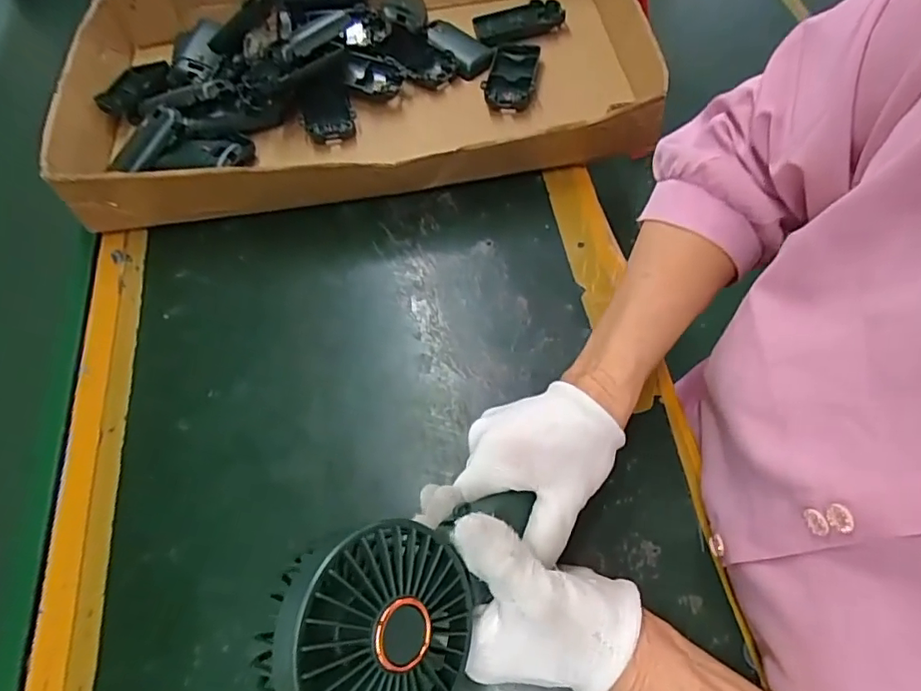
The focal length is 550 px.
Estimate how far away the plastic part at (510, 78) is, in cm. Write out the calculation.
Endpoints: (516, 43), (516, 112)
Actual size ≈ 6.9 cm
Size in pixels = 112 - 43 = 69 px
Depth = focal length · actual size / size in pixels = 550 · 6.9 / 69 = 55.0 cm
